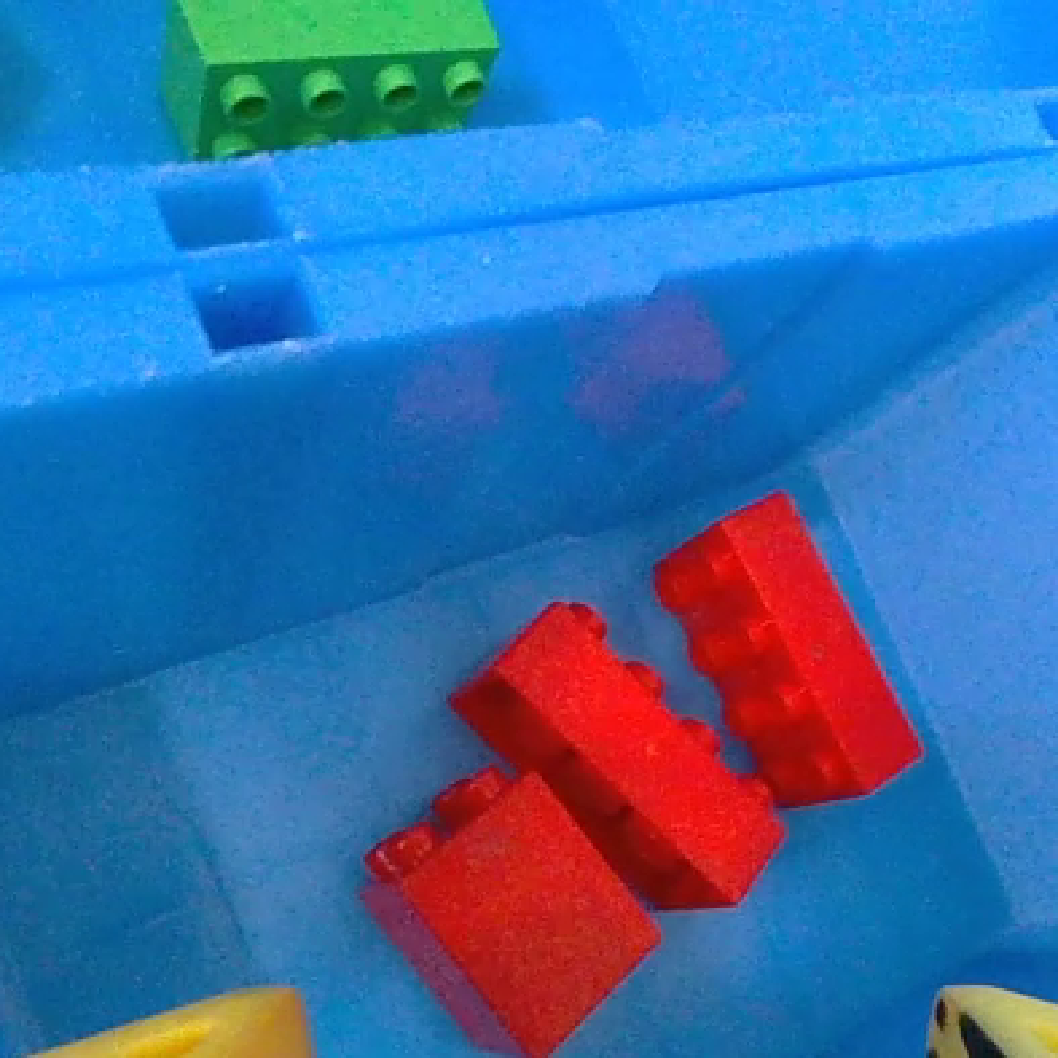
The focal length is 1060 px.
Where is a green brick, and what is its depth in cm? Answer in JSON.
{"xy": [261, 73], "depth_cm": 19.9}
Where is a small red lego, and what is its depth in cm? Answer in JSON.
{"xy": [774, 637], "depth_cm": 21.5}
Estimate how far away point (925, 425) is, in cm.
23.6
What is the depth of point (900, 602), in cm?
25.9
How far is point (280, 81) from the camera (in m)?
0.202
